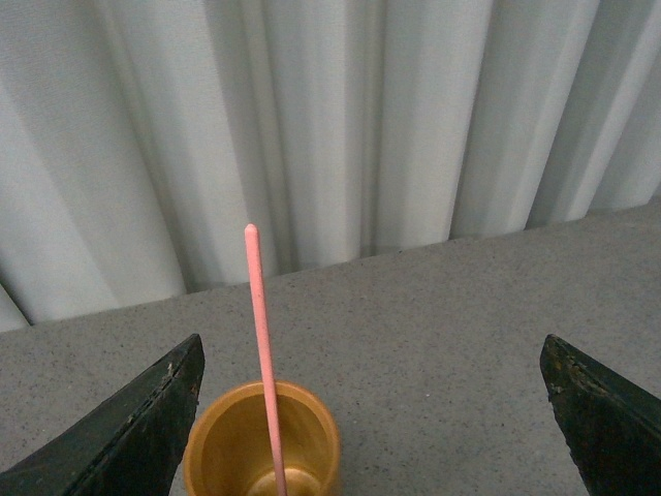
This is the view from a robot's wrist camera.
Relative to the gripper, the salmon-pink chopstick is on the left.
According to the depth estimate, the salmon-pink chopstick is 224 millimeters from the camera.
